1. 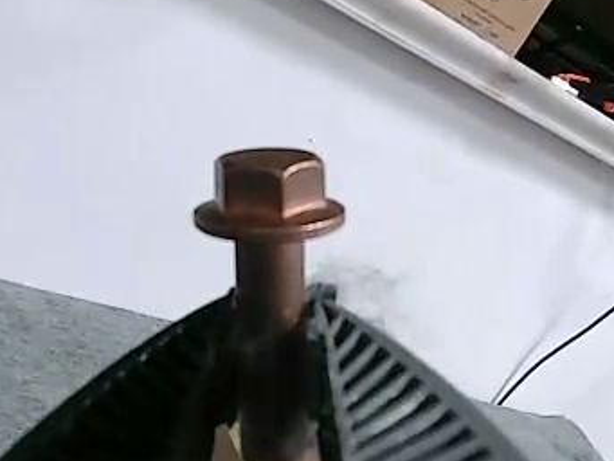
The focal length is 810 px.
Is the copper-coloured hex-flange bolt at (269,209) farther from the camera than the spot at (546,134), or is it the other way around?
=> The spot at (546,134)
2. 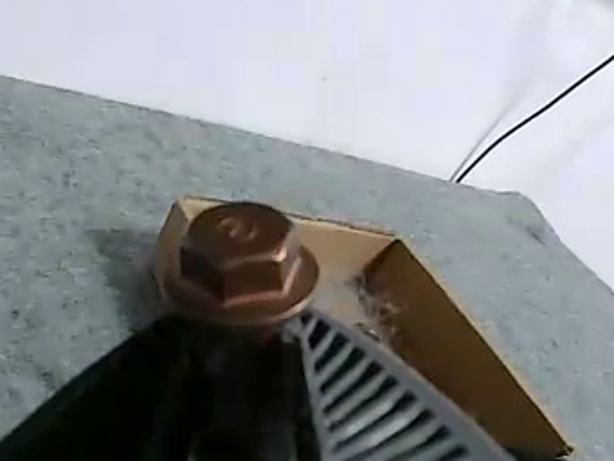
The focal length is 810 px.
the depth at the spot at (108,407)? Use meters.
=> Around 0.108 metres
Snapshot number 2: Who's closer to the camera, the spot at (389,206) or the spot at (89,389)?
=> The spot at (89,389)
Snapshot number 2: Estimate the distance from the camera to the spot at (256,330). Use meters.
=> Around 0.116 metres
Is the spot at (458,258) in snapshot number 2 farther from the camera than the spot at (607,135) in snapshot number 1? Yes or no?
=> No
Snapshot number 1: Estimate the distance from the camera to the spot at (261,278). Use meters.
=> Around 0.122 metres
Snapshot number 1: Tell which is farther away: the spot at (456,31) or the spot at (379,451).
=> The spot at (456,31)
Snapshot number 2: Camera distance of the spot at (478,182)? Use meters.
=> Around 0.706 metres
